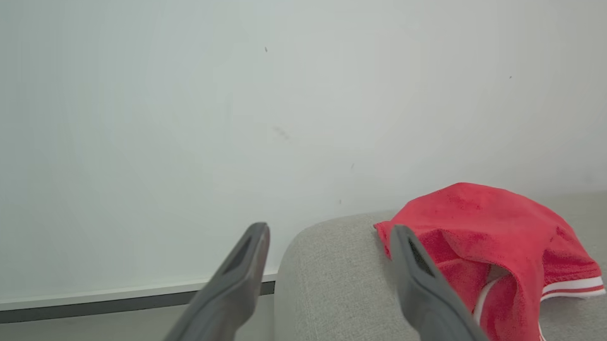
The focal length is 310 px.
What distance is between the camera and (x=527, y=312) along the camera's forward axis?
17.9 centimetres

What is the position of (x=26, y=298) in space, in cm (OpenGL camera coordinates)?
(-66.8, -30.6, -73.9)

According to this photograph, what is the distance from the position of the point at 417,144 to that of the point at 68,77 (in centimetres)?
71.0

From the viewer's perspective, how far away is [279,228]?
753mm

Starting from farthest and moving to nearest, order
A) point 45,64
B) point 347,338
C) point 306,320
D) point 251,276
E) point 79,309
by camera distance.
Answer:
point 79,309
point 45,64
point 306,320
point 347,338
point 251,276

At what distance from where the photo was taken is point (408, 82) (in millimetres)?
672

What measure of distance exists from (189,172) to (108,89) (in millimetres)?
206

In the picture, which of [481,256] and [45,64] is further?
[45,64]

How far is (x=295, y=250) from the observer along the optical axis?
0.450 metres

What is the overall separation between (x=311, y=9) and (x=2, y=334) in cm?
100.5

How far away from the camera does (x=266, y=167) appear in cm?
70.3

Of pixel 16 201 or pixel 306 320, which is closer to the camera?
pixel 306 320

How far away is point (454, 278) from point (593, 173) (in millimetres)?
906

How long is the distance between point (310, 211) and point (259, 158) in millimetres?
176

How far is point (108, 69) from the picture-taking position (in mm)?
618

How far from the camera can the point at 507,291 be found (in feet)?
0.662

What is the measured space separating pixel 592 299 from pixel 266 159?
1.939 ft

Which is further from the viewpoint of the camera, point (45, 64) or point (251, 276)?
point (45, 64)

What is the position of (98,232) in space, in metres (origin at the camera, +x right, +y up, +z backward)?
(-0.458, -0.138, -0.710)

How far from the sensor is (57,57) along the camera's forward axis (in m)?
0.604

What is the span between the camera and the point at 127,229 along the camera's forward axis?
0.716 metres

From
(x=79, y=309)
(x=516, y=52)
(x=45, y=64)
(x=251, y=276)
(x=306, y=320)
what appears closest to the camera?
(x=251, y=276)

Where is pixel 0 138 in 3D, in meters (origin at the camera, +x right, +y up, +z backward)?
(-0.582, 0.061, -0.632)
